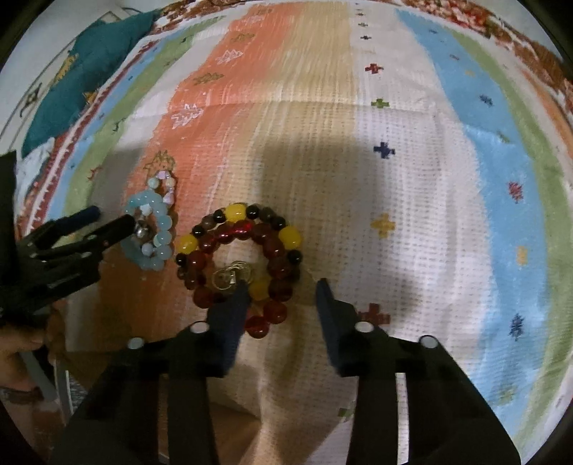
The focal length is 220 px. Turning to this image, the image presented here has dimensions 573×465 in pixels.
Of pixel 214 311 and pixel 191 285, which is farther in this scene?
pixel 191 285

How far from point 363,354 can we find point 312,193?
0.103 metres

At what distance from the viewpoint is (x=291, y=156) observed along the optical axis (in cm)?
15.2

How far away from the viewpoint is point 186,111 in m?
0.193

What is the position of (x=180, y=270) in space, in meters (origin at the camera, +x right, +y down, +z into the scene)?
(-0.073, 0.025, 0.140)

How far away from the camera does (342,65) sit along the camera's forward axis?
0.587 feet

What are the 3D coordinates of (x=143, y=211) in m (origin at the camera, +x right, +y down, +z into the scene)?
(-0.118, -0.019, 0.155)

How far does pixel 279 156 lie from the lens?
154 millimetres

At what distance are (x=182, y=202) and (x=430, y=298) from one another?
18.6 cm

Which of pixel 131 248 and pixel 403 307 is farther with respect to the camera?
pixel 131 248

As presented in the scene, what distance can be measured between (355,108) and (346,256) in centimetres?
12.4

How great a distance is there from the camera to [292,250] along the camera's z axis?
0.130m

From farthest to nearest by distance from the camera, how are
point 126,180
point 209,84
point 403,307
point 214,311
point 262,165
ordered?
point 209,84 > point 126,180 > point 262,165 > point 403,307 > point 214,311

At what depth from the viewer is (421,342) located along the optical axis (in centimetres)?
6.4

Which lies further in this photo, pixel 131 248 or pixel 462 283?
pixel 131 248

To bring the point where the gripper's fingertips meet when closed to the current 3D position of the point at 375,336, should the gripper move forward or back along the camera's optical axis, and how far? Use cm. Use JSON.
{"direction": "back", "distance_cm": 5.9}

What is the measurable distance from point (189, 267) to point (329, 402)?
0.124 m

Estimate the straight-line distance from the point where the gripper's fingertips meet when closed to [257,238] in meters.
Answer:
0.039

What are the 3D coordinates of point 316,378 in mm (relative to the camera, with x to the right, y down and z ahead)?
(17, 83, 106)

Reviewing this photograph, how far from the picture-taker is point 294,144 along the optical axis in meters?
0.155

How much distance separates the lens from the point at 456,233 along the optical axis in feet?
0.374

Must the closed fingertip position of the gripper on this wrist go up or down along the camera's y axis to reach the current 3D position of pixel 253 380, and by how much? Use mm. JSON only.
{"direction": "down", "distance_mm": 53}

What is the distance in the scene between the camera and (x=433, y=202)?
0.404 feet

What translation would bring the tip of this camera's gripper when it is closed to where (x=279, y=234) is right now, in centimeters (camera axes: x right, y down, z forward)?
(-0.5, -3.6, 0.5)

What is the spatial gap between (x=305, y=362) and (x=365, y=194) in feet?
0.360

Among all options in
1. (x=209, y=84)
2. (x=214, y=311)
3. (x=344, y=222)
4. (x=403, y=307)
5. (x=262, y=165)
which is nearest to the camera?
(x=214, y=311)

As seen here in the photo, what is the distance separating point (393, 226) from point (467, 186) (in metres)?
0.076
